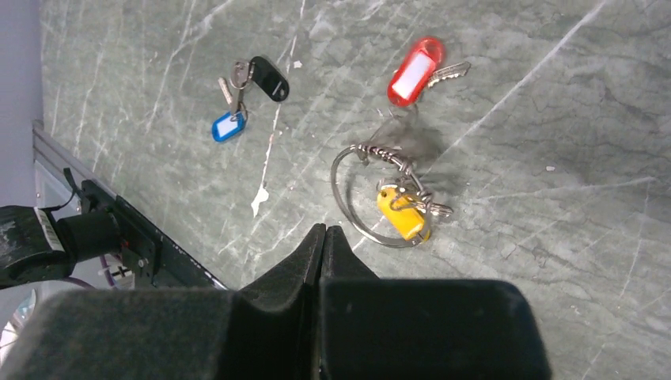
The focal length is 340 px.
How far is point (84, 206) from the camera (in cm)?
52.5
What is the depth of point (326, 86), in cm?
27.3
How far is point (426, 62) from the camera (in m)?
0.22
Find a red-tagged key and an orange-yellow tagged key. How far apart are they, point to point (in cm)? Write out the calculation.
Red-tagged key: pixel (425, 57), depth ≈ 22.1 cm
Orange-yellow tagged key: pixel (406, 219), depth ≈ 24.4 cm
Offset in the image plane ≈ 10.7 cm
Depth offset = 24.4 − 22.1 = 2.3 cm
Distance = √(offset in the image plane² + depth offset²) = √(10.7² + 2.3²) = 10.9 cm
